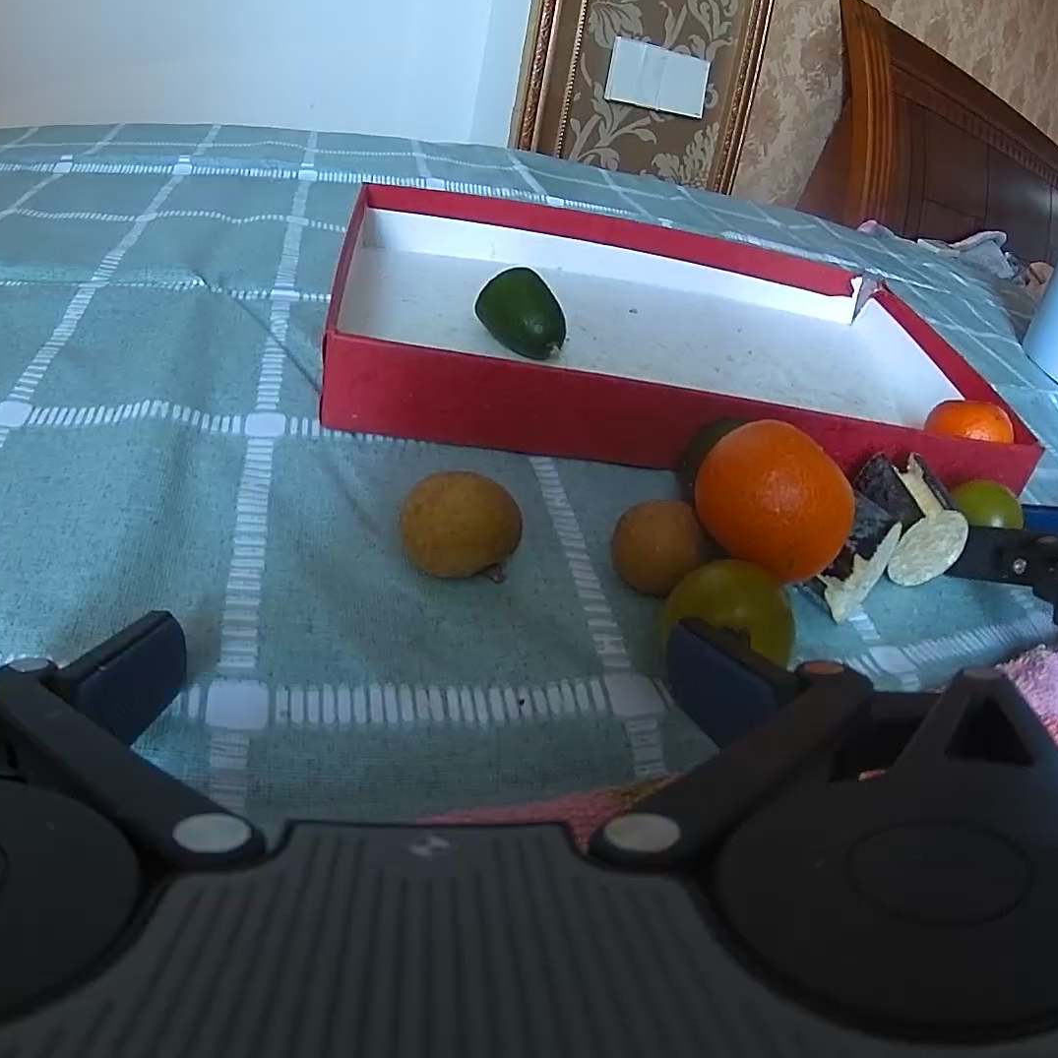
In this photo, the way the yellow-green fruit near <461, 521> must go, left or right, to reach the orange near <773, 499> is right.
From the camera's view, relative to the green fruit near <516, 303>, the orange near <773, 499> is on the right.
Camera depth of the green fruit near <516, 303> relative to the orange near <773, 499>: farther.
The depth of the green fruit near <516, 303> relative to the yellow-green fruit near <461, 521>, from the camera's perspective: farther.
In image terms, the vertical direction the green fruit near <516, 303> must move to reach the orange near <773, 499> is down.
